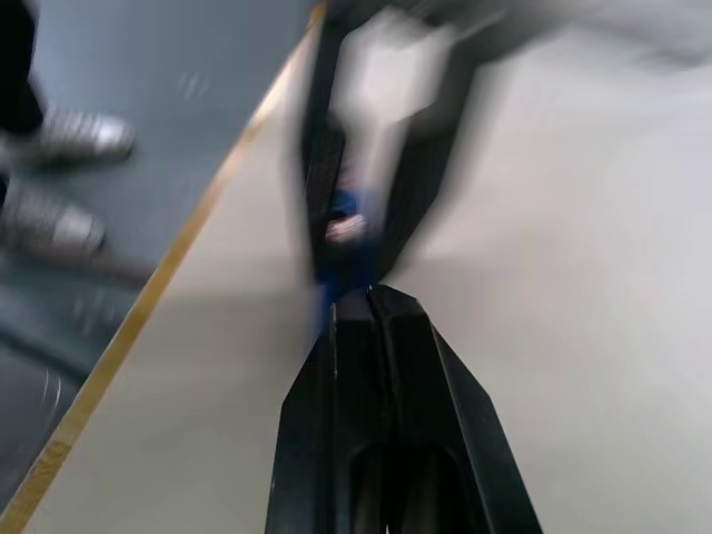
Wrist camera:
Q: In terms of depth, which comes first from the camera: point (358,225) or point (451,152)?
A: Point (451,152).
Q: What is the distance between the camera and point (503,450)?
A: Approximately 0.060 m.
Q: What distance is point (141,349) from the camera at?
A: Approximately 0.122 m.
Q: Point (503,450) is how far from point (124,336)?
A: Approximately 0.103 m.
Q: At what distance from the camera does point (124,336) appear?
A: Approximately 0.120 m.
